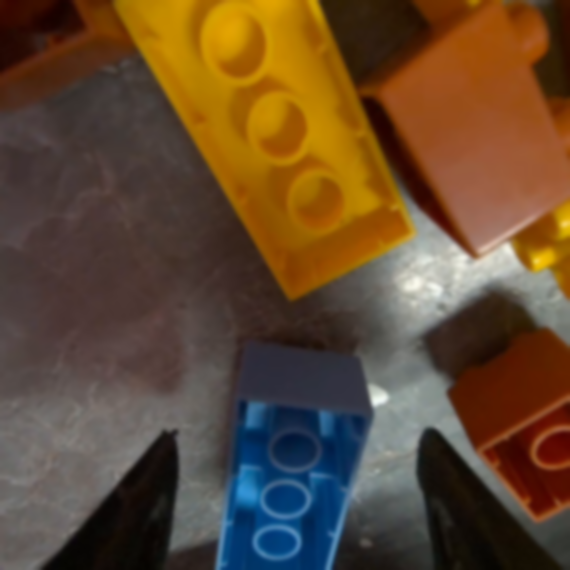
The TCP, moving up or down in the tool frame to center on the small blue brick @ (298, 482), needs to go 0.2 in down.
